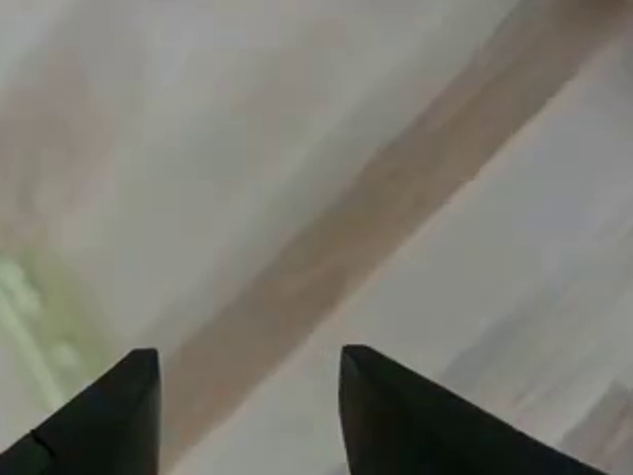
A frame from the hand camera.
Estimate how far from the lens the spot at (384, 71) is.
218 millimetres
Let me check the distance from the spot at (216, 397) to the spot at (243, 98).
103 millimetres
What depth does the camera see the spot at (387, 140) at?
223 millimetres
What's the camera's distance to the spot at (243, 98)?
213 millimetres
